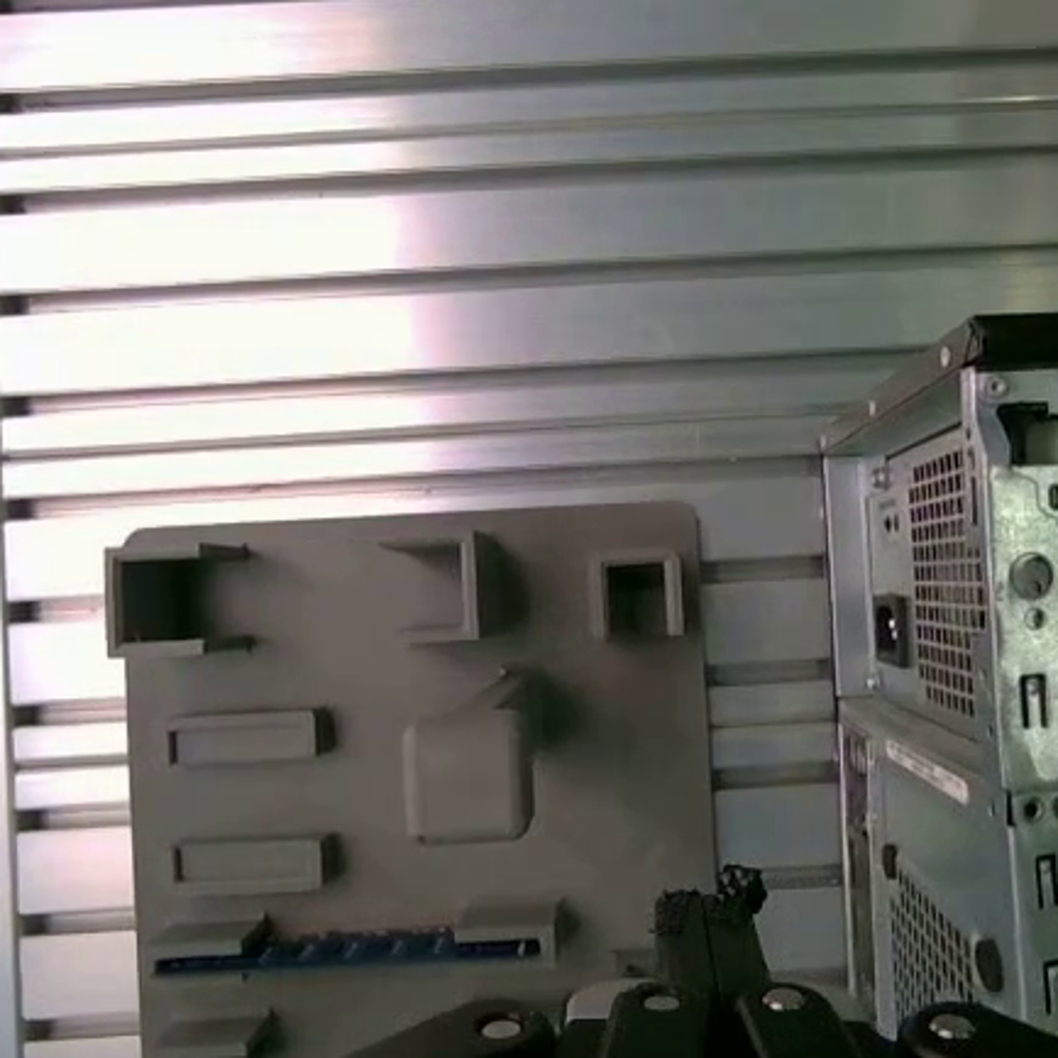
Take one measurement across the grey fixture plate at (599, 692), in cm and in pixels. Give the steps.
True size ≈ 21.8 cm
Edge pixels: (130, 810), (708, 774)
Size in pixels = √((708 − 130)² + (810 − 774)²) = 579 px
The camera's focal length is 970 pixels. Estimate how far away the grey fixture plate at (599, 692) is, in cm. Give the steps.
Depth = focal length × true size ÷ size in pixels = 970 × 21.8 ÷ 579 = 36.5 cm
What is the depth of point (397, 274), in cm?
37.7
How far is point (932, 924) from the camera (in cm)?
25.8
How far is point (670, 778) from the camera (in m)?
0.368
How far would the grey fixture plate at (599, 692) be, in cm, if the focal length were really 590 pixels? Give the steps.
Depth = focal length × true size ÷ size in pixels = 590 × 21.8 ÷ 579 = 22.2 cm
